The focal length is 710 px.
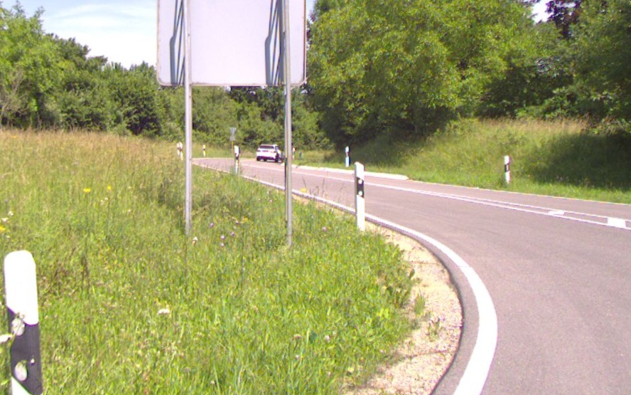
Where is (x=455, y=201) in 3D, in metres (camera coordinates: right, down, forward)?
(2.94, 0.04, 16.25)

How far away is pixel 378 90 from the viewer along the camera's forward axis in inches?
1670

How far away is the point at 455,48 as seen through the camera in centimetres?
3694

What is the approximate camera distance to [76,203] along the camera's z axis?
8.39m

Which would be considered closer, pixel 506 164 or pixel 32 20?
pixel 506 164

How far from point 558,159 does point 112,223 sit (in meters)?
21.7

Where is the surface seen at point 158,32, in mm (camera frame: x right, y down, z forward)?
(-2086, -2118, 9133)

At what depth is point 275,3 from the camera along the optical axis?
30.6ft

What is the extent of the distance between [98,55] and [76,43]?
252cm

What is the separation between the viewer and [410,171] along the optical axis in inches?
1128

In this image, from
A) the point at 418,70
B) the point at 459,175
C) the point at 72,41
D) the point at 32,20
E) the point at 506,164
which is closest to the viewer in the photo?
the point at 506,164

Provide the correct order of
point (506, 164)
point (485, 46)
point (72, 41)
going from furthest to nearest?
point (72, 41), point (485, 46), point (506, 164)

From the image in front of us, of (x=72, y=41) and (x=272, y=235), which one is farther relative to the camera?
(x=72, y=41)

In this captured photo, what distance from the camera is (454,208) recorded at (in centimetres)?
1451

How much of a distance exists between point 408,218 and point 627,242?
10.4ft

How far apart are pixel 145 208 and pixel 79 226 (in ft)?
5.23

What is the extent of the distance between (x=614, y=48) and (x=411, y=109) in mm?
13874

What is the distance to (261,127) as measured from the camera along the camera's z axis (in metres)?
78.9

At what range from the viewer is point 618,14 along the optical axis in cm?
2402

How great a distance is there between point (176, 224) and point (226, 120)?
6760 cm

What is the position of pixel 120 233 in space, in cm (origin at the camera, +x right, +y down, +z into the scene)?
(-212, 39, 751)

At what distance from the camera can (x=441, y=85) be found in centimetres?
3446

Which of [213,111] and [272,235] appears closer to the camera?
[272,235]
